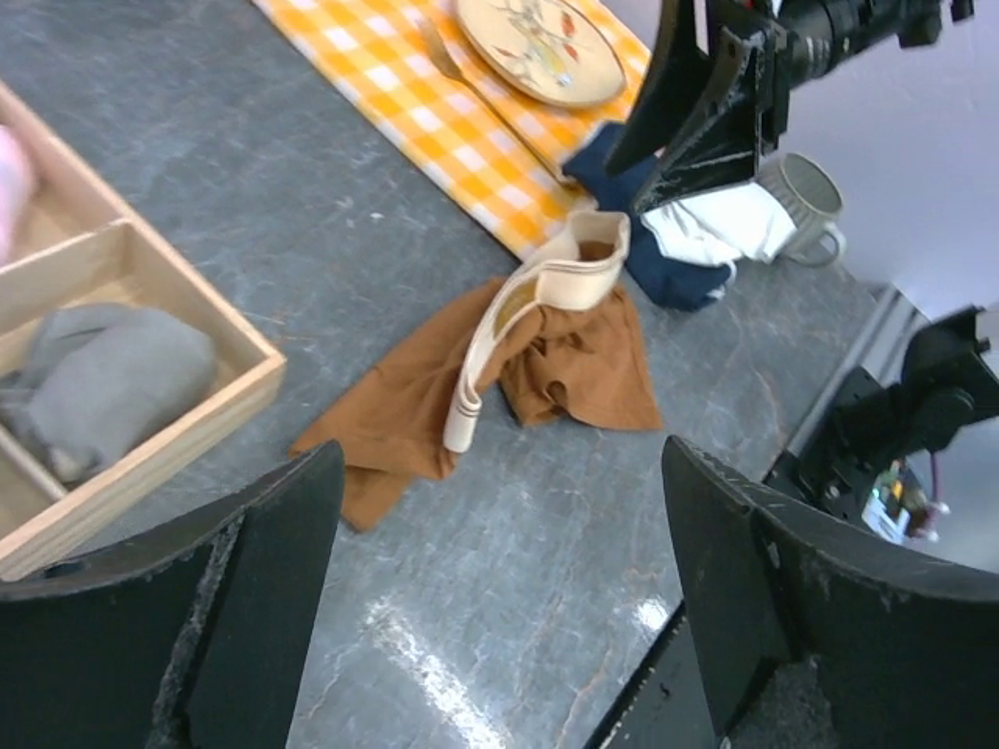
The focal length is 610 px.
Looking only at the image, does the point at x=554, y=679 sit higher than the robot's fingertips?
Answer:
Nope
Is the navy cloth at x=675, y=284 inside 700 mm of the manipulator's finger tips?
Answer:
Yep
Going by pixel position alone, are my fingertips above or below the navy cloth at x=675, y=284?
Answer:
Below
